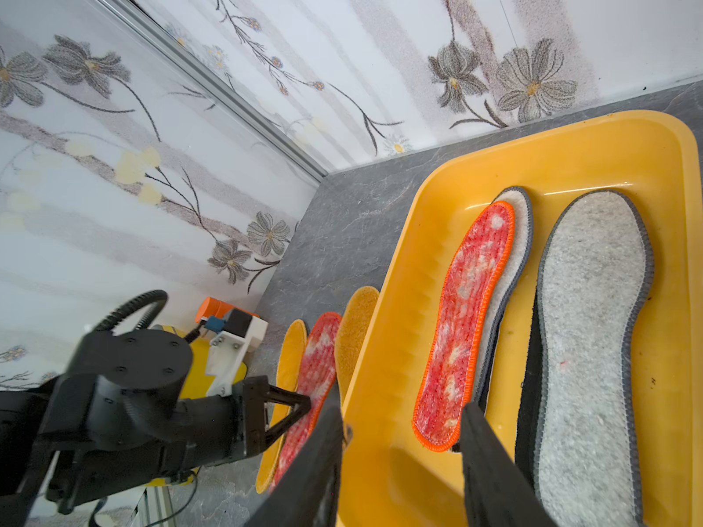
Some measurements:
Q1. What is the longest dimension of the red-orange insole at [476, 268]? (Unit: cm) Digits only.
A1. 24.1

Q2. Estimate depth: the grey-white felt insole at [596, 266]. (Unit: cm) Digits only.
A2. 24.9

